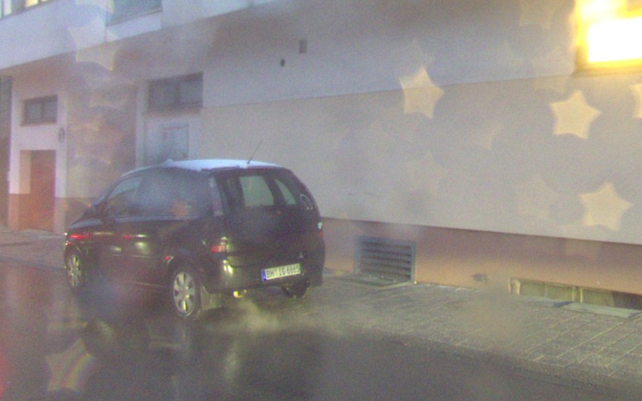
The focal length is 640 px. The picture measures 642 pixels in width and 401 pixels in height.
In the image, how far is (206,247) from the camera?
671 centimetres

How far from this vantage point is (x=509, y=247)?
7.72 metres

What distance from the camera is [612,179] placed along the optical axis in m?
6.75

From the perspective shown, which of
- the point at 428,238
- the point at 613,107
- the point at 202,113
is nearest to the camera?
the point at 613,107

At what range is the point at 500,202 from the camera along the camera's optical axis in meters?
7.77

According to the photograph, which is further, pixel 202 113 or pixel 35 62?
pixel 35 62

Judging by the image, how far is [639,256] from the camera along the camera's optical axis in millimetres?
6588

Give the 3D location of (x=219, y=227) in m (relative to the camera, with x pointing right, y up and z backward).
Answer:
(-0.98, -0.25, -6.48)

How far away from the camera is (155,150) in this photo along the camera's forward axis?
1383cm

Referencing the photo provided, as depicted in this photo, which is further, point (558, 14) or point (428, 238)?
point (428, 238)

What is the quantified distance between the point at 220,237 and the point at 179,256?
490mm

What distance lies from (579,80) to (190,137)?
7990mm

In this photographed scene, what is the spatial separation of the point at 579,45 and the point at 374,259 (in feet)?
13.4

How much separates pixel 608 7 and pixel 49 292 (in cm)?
1524

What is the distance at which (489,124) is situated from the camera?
25.8 feet

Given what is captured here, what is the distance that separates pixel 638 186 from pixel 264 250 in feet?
13.2

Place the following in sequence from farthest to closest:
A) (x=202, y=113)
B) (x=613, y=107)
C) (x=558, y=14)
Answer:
(x=202, y=113)
(x=558, y=14)
(x=613, y=107)

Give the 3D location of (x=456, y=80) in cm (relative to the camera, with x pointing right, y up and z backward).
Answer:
(179, 153, -821)

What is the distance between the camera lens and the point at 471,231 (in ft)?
26.6

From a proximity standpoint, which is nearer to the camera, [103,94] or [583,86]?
[583,86]

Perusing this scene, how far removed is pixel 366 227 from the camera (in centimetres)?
946

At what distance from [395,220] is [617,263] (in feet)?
10.4

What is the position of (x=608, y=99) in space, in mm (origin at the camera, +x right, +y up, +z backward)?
(3183, 1078, -6749)
